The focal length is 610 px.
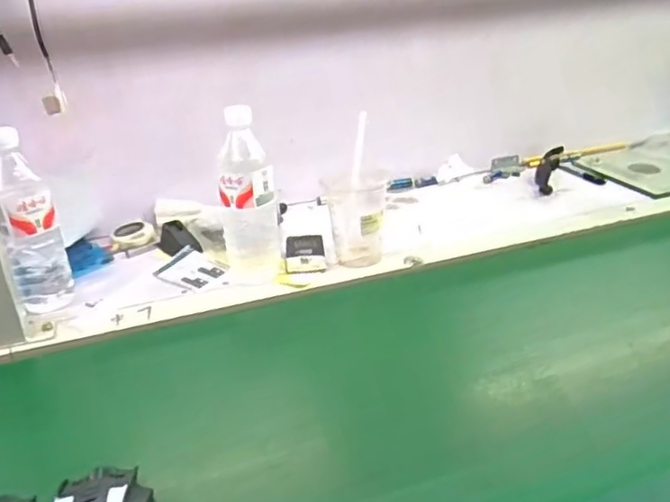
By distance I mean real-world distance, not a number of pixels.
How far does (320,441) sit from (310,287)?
316mm

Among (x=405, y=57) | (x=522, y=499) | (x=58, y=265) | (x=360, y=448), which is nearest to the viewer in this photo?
(x=58, y=265)

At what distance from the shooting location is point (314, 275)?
0.82 metres

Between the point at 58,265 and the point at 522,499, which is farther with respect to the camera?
the point at 522,499

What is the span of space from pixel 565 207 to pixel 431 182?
0.746ft

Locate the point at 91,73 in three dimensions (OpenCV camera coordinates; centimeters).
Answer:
(-33.6, -24.5, 84.5)

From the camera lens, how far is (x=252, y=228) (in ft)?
2.51

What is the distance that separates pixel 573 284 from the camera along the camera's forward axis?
0.79m

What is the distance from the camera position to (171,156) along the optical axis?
3.128ft

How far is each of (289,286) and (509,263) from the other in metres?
0.29

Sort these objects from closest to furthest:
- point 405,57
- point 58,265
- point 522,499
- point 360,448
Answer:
1. point 58,265
2. point 522,499
3. point 360,448
4. point 405,57

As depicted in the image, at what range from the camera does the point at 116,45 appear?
0.85 meters

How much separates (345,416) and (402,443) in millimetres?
98

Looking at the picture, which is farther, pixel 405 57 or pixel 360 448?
pixel 405 57

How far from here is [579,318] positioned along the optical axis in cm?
78.5

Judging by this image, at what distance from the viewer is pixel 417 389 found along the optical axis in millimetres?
937

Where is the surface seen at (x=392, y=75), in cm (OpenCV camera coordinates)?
(10.7, -33.0, 115.0)

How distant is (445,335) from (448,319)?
25mm

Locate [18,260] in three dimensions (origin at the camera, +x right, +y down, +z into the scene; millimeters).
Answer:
(-368, 11, 714)

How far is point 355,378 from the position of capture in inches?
37.92

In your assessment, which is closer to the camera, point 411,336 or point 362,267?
point 362,267

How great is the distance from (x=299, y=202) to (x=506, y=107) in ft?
1.63

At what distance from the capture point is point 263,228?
2.533 ft
